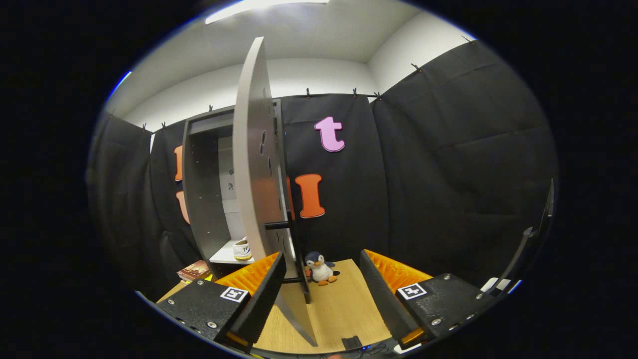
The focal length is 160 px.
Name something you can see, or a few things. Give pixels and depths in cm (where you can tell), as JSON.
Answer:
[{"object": "small plush penguin", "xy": [320, 268], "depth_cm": 74.0}, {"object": "light shoe", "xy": [242, 249], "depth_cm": 48.4}, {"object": "shoe cabinet", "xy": [204, 184], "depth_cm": 53.7}, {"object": "cabinet door", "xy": [254, 169]}, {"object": "book", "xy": [194, 271]}]

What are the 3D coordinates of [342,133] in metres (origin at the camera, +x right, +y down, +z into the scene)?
(0.126, -0.402, 1.041)

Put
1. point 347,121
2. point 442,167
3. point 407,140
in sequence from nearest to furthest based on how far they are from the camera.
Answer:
point 442,167 → point 407,140 → point 347,121

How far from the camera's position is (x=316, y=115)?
1020 millimetres

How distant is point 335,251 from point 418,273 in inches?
43.03

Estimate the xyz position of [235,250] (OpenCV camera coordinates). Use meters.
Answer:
(-0.315, 0.261, 0.478)

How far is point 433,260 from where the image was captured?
2.443 feet

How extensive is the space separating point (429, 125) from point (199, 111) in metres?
1.683

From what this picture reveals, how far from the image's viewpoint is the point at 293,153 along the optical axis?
1020mm

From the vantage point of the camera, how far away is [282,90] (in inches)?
43.32

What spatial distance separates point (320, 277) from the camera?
0.712 m

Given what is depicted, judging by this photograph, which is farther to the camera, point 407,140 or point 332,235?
point 332,235

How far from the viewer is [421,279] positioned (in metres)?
0.078

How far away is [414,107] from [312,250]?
1.243 metres

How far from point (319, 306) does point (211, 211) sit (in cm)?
65.2

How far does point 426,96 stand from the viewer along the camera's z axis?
623 millimetres

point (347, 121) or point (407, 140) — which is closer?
point (407, 140)

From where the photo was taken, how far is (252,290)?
80 mm
